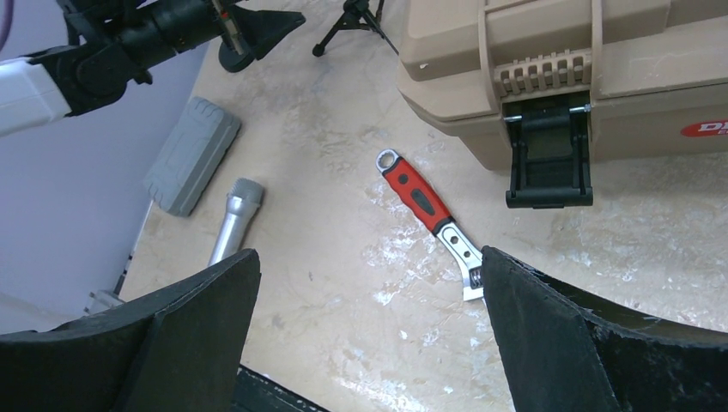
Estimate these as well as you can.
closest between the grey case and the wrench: wrench
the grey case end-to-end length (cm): 19.7
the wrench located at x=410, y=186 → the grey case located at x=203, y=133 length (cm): 39.0
